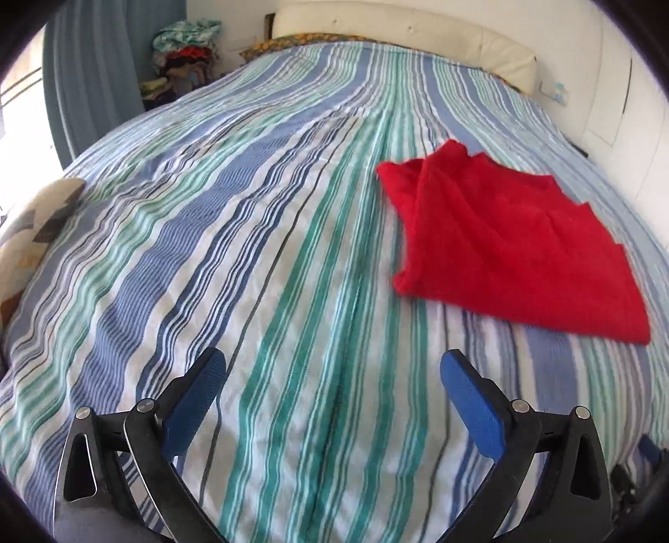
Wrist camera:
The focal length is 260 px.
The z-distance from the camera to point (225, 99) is 64.4 centimeters.
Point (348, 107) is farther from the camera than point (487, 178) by 21.9 centimeters.
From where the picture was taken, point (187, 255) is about 18.5 centimeters away.
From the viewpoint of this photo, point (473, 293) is 15.3 centimeters away.
